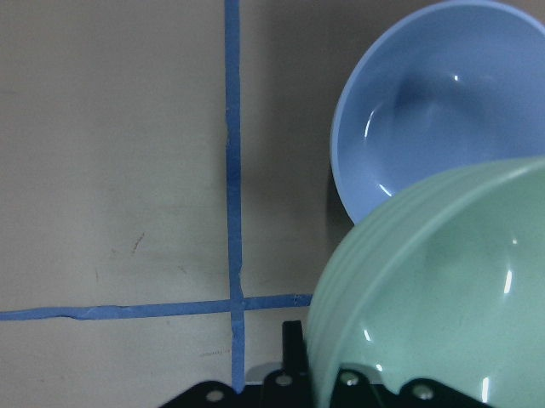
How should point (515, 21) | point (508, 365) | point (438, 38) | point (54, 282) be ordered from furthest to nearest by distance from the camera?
1. point (54, 282)
2. point (438, 38)
3. point (515, 21)
4. point (508, 365)

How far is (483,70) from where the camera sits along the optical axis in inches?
9.90

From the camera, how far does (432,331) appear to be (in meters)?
0.177

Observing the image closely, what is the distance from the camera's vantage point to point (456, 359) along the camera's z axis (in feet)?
0.585

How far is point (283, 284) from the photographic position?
303 millimetres

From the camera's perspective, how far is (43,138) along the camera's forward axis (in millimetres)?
262

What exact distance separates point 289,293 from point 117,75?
7.77 inches

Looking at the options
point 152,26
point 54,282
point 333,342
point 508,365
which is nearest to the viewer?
point 333,342

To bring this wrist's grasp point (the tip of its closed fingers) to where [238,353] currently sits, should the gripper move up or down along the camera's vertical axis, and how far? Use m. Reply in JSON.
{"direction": "down", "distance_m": 0.058}

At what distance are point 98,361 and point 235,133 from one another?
0.197m

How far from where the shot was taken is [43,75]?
0.834 ft

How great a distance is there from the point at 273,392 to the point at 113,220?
0.207m

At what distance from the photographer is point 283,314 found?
1.010 feet

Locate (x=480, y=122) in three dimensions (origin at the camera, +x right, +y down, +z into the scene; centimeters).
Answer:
(14.2, -5.7, 27.2)

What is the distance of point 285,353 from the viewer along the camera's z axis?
0.133 m

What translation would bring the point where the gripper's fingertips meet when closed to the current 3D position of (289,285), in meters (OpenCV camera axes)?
(-0.001, 0.004, 0.143)

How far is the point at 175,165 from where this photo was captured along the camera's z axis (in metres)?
0.275

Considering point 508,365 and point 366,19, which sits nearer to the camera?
point 508,365

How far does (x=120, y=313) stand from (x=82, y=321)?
2.8cm

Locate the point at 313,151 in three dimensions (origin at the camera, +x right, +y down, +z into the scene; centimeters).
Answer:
(2.8, -3.9, 28.4)

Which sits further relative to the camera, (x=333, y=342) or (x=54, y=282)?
(x=54, y=282)

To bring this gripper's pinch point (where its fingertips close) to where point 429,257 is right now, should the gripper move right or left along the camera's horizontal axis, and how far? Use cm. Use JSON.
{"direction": "right", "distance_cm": 5.4}

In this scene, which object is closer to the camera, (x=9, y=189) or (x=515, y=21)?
(x=515, y=21)

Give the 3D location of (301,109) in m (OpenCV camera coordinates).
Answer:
(0.019, -0.068, 0.277)

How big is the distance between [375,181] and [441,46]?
0.095 meters

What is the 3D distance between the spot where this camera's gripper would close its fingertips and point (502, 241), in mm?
96

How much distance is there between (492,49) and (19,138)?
30.4 cm
